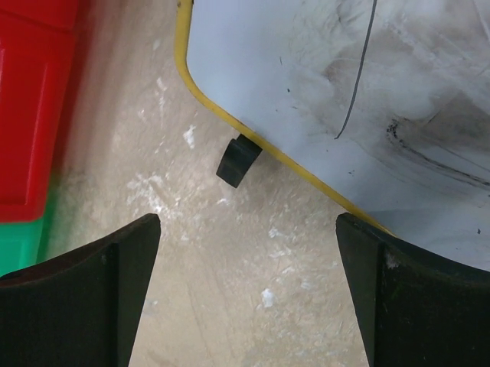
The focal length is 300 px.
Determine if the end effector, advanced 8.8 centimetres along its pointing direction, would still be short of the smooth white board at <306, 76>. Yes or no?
No
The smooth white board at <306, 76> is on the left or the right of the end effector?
right
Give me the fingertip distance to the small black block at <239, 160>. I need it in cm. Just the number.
3.1
